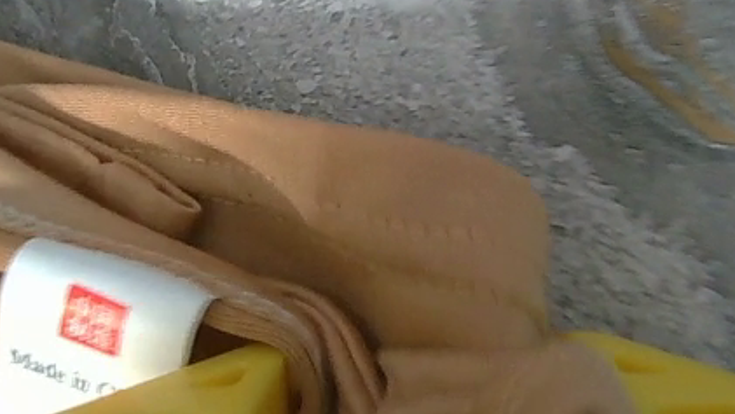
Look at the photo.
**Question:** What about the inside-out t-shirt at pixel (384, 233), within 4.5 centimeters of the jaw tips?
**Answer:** yes

